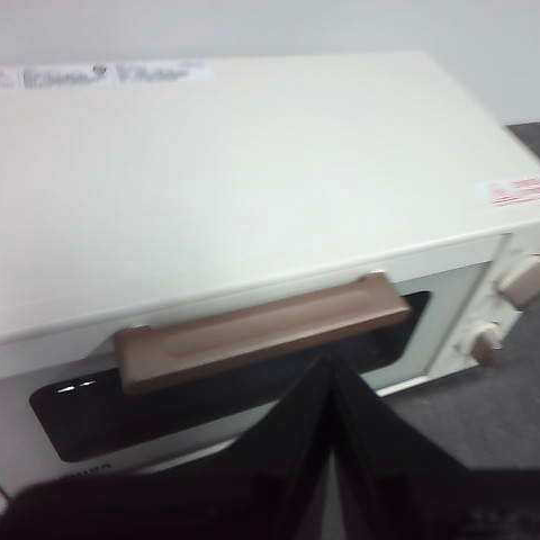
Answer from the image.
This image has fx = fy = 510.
From the hand's current position, the oven handle is to the left.
Looking down the gripper's axis, the fingertips are behind the oven handle by 3.9in.
